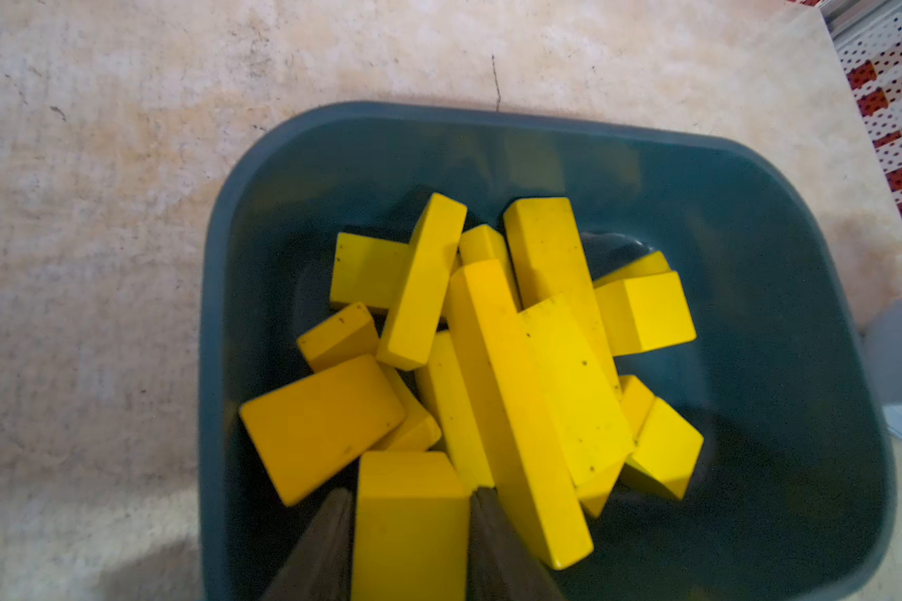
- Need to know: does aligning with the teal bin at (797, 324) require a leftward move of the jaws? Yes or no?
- no
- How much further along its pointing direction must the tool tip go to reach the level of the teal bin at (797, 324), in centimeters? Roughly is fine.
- 8 cm ahead.
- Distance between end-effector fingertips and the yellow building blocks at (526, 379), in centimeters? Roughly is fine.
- That's about 5 cm.
